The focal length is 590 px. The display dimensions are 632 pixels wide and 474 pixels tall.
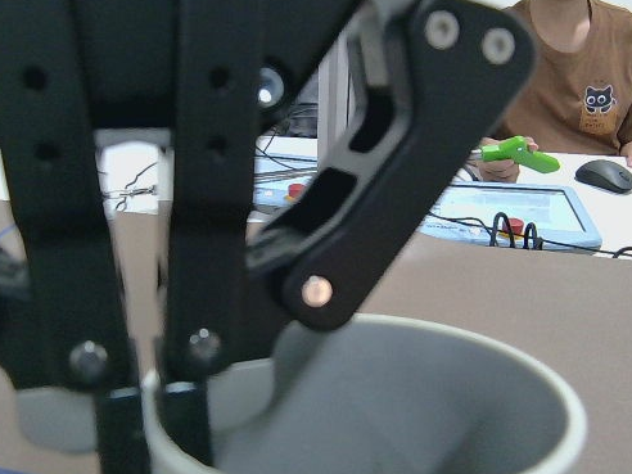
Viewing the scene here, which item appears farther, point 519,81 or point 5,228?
point 5,228

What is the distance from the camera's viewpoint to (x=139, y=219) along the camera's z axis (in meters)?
0.725

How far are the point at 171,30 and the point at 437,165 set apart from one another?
2.12 inches

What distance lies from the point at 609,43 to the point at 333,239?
1499 mm

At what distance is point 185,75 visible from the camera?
0.087m

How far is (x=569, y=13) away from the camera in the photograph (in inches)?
53.26

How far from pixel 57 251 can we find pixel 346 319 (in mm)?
56

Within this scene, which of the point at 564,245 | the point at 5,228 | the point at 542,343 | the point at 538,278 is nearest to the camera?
the point at 542,343

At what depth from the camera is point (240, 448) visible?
0.151m

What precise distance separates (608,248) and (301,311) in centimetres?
89.2

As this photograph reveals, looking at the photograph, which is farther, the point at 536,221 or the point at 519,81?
the point at 536,221

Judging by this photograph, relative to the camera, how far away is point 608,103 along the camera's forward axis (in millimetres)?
1387

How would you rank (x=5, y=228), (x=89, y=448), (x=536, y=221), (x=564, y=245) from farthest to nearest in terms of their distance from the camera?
(x=536, y=221), (x=564, y=245), (x=5, y=228), (x=89, y=448)

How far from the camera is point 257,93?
0.092m

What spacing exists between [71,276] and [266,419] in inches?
3.03

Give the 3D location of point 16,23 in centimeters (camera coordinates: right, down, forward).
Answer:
(-4.0, -2.9, 7.8)

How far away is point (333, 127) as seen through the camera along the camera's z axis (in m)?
0.613

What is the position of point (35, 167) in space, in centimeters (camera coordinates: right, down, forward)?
(-4.1, -1.0, 8.6)

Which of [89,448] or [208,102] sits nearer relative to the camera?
[208,102]

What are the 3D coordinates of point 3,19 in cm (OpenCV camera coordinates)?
(-4.2, -2.9, 7.8)

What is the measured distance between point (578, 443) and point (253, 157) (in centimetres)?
7.7

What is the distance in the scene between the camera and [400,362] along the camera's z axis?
15.8cm

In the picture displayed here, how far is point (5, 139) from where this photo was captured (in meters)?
0.083
